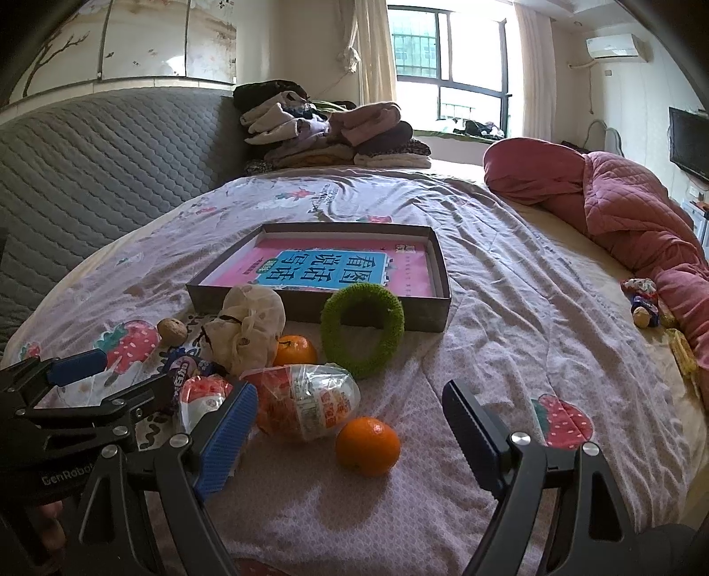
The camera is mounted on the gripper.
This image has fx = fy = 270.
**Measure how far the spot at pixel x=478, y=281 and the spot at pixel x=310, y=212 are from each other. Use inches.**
Best guess: 16.1 inches.

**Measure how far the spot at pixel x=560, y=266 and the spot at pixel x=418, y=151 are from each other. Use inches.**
Best guess: 43.2 inches.

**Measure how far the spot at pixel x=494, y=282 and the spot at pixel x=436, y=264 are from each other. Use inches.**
Best guess: 3.3 inches.

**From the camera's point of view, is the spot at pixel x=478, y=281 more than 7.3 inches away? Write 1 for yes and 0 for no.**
1

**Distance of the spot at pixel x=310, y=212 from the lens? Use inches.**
Maybe 23.0 inches.

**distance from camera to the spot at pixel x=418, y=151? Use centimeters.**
The camera is 117.8 centimeters from the spot at pixel x=418, y=151.

